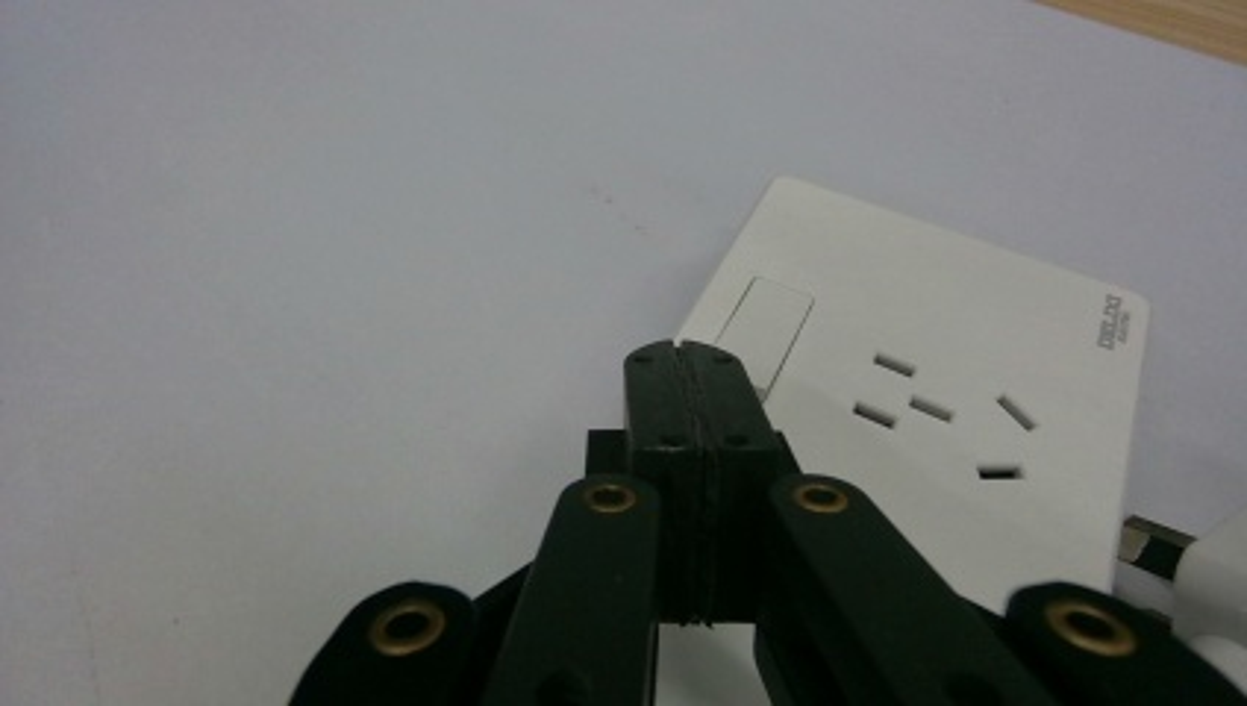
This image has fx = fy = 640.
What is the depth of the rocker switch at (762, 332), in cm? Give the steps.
True size ≈ 1.4 cm
Edge pixels: (732, 313), (789, 349)
Size in the image = √((789 - 732)² + (349 - 313)²) = 67 px
Depth = focal length · true size / size in the image = 640 · 1.4 / 67 = 13.4 cm
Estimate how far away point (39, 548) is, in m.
0.14
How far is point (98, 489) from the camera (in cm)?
14.5
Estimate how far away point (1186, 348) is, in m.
0.15
